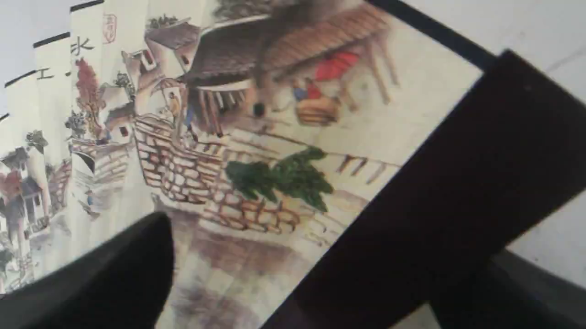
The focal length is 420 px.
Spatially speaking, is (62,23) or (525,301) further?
(62,23)

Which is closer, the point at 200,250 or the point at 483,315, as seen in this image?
the point at 483,315

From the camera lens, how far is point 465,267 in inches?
3.70

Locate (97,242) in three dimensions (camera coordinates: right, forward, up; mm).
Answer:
(-116, 244, -59)

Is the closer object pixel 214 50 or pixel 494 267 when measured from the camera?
pixel 494 267

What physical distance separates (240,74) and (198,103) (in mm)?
26

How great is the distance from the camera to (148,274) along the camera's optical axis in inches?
3.98

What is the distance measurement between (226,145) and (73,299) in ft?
0.319

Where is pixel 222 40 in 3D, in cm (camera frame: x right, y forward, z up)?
(-3.0, 17.2, 4.2)

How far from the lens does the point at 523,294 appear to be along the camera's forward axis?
7.2 centimetres

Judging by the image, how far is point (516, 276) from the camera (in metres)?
0.079

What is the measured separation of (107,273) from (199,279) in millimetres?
97

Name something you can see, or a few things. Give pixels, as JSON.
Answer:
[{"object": "dark guard stick", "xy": [435, 192]}]

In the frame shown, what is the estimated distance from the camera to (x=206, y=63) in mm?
176

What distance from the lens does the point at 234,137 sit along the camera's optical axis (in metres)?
0.161

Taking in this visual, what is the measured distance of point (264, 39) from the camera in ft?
0.507

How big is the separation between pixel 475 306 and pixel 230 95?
11.1cm

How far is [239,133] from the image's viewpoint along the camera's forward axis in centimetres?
16.0
